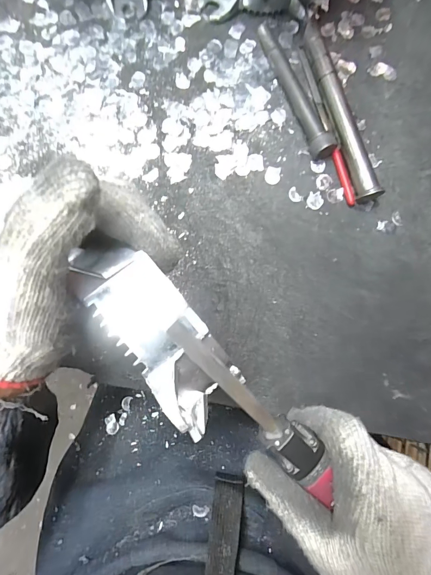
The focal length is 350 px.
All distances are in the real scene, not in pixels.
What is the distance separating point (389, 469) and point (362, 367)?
0.120 meters

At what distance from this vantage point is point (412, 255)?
1.082 ft

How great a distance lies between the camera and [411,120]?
0.355 metres

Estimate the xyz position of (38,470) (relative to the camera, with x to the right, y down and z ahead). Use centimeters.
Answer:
(-13.3, 13.7, 26.0)

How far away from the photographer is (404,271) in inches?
12.83

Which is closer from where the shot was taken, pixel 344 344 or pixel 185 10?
pixel 344 344

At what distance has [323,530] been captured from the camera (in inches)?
8.08

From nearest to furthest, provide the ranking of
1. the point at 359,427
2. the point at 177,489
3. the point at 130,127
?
1. the point at 359,427
2. the point at 177,489
3. the point at 130,127

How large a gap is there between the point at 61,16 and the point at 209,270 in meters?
0.303

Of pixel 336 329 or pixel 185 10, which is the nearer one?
pixel 336 329

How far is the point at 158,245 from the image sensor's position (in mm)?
180

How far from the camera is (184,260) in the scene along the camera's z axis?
1.042ft

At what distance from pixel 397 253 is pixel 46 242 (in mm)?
309

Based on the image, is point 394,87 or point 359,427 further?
point 394,87

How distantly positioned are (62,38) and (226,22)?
0.168 metres

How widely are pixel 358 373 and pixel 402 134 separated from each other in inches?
9.57

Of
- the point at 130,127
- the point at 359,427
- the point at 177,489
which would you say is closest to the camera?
the point at 359,427

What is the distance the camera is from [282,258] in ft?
1.062

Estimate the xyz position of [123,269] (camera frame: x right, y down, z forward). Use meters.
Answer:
(-0.048, -0.009, 0.180)

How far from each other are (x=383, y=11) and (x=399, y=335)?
0.347 meters

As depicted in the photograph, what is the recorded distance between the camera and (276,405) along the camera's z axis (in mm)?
300

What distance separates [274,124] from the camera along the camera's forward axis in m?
0.344

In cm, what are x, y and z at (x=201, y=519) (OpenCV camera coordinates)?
(-1.3, 21.2, 31.7)
